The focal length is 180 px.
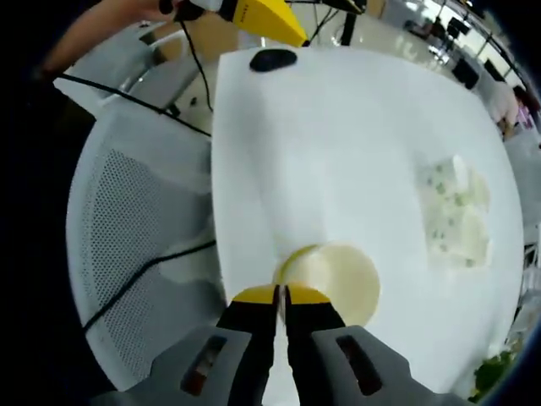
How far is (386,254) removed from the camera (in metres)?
0.207

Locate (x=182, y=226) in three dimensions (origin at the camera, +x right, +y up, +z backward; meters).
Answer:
(-0.123, -0.026, -0.203)

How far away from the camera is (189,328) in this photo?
16.7 cm

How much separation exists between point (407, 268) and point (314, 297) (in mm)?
202

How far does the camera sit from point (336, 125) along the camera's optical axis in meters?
0.252

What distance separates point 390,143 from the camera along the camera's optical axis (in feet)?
0.803

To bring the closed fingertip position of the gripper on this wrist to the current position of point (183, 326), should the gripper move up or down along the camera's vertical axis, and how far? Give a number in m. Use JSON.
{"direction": "down", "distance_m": 0.092}

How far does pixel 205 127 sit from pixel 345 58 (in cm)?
115.8

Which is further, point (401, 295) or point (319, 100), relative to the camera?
point (319, 100)

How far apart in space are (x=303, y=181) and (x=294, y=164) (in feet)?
0.087

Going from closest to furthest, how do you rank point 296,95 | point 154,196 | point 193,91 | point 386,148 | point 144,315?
point 144,315 < point 154,196 < point 386,148 < point 296,95 < point 193,91

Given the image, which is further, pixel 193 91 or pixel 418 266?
pixel 193 91

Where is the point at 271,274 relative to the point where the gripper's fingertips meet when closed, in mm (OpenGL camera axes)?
(-21, -29, -80)

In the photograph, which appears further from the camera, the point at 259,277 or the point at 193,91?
the point at 193,91

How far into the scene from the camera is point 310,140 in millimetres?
246

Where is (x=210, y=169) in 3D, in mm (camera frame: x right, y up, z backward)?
(-108, 56, -261)

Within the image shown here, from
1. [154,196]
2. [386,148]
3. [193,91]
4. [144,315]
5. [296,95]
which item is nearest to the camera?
[144,315]

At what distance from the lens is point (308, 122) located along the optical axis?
0.254 meters

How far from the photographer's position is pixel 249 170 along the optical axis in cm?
23.8

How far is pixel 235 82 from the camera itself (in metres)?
0.282

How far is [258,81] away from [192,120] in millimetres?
1220

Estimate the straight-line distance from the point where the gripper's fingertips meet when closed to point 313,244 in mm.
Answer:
91

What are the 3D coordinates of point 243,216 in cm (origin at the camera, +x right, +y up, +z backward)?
(-4.6, -1.3, -22.5)

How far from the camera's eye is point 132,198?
0.144 meters

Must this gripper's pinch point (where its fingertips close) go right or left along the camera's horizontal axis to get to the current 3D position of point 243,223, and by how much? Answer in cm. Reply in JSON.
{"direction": "left", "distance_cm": 5.7}

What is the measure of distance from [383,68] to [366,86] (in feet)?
0.449

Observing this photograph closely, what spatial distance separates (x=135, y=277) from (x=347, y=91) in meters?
0.424
